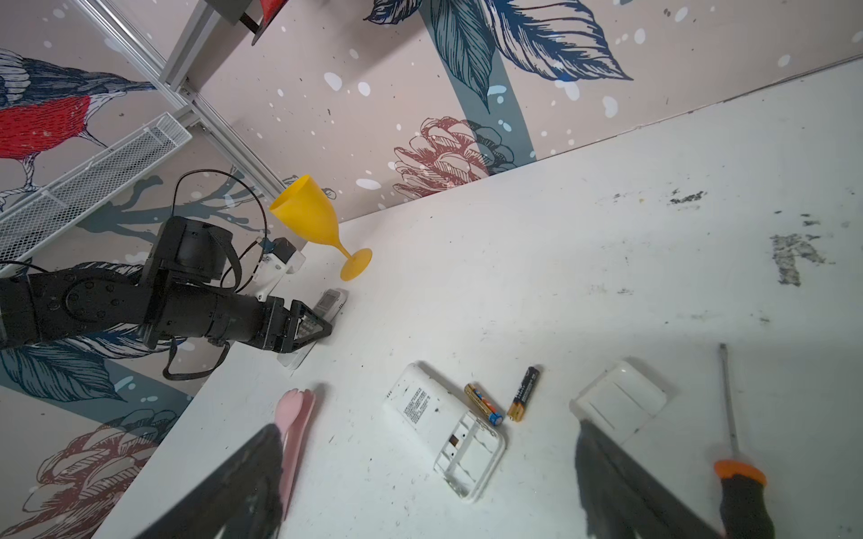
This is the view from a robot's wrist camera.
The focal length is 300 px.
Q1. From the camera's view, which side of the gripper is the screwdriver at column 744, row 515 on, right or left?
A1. Right.

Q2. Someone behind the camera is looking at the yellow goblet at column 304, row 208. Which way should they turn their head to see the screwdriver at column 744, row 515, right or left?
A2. Right.

